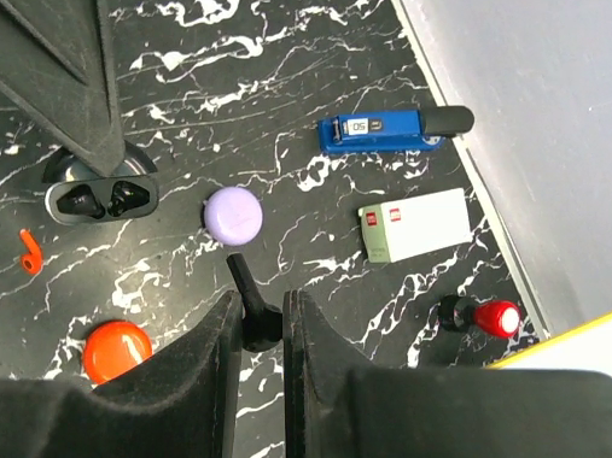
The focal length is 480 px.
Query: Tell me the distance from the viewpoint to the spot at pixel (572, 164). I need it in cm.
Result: 49.4 cm
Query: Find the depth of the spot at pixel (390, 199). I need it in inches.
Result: 19.5 in
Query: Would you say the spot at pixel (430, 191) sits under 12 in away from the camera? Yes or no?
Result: No
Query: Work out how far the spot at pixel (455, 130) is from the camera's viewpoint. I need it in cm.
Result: 46.6 cm
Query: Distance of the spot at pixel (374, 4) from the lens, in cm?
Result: 50.2 cm
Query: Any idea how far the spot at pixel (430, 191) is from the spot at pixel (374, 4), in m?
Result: 0.204 m
